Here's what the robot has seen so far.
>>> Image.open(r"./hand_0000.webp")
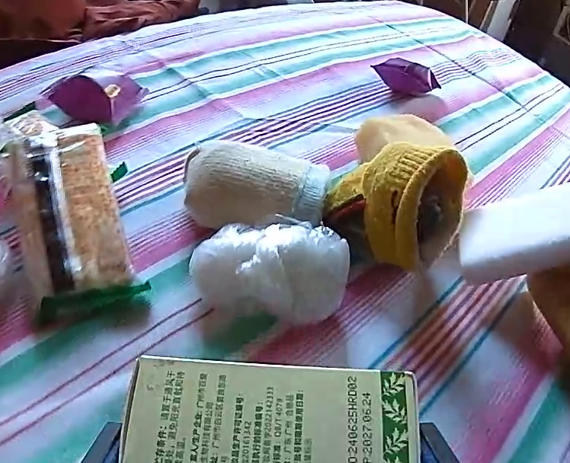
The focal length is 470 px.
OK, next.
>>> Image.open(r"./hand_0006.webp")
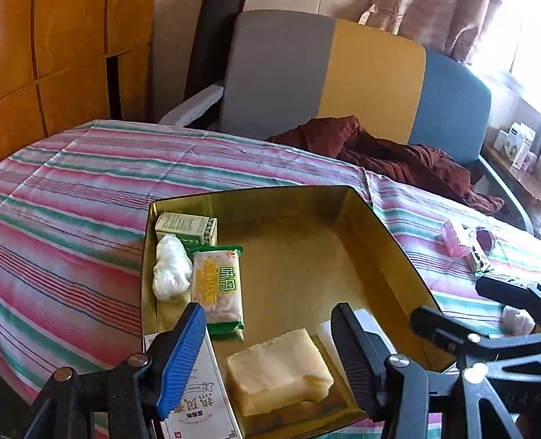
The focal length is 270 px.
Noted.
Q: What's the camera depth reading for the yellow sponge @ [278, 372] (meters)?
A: 0.167
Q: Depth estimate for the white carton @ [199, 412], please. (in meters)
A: 0.140
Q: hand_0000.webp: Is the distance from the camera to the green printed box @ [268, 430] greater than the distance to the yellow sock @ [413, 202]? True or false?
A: false
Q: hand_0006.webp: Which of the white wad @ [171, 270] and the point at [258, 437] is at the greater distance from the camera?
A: white wad @ [171, 270]
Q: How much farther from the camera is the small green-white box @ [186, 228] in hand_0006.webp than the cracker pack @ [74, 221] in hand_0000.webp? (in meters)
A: 0.101
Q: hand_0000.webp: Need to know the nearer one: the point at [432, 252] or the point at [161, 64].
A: point at [432, 252]
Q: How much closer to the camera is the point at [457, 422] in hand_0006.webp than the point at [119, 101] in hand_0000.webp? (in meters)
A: 0.252
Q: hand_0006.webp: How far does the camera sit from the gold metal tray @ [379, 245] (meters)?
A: 0.324
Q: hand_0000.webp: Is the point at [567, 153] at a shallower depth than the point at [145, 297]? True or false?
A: false
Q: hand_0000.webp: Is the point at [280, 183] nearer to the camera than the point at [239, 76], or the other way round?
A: point at [280, 183]
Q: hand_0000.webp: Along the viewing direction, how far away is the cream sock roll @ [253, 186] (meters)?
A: 0.223
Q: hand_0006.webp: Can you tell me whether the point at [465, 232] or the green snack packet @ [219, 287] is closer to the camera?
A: green snack packet @ [219, 287]
